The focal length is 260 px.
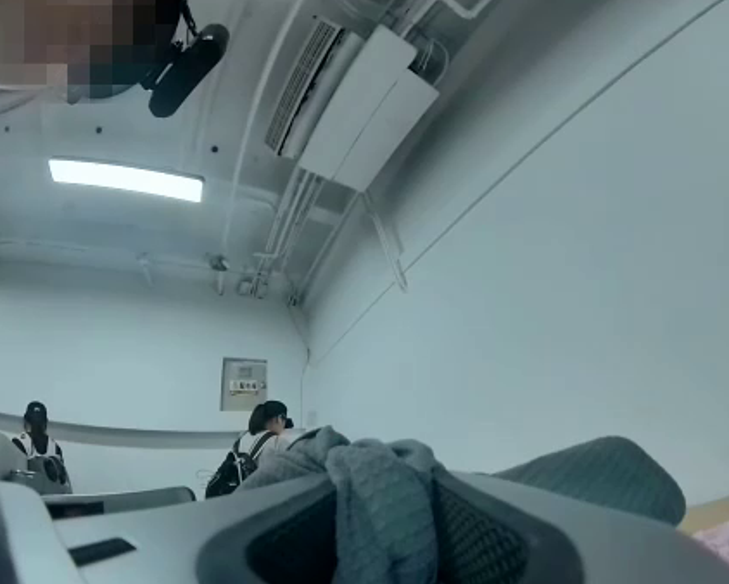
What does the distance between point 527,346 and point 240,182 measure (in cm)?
246.0

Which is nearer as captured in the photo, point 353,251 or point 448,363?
point 448,363

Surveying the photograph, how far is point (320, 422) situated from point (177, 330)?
5.921 ft

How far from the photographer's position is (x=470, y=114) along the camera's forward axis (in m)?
1.422

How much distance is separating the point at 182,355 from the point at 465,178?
9.550 feet

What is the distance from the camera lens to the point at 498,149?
1.190m

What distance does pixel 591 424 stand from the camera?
0.573 metres

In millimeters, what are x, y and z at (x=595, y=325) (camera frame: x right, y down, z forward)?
(745, 80, 659)

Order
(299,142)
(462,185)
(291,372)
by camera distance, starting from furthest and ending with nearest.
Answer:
1. (291,372)
2. (299,142)
3. (462,185)

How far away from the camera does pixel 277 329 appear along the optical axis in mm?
3054

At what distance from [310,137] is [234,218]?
1.260 meters

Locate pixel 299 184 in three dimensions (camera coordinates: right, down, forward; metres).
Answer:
(-0.552, -0.924, 2.192)

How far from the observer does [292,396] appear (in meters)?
2.703

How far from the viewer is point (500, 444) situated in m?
0.830

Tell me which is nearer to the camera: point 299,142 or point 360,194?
point 299,142

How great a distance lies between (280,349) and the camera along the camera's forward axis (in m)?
2.936

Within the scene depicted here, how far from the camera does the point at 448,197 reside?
4.803 ft

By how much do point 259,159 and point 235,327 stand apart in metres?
1.752

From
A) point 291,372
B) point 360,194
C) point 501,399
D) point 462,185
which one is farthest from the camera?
point 291,372

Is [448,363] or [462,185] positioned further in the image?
[462,185]

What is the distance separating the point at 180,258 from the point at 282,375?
1.688 metres

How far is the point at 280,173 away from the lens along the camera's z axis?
229.3cm

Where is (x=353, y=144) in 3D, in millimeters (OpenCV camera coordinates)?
(-85, -987, 1681)
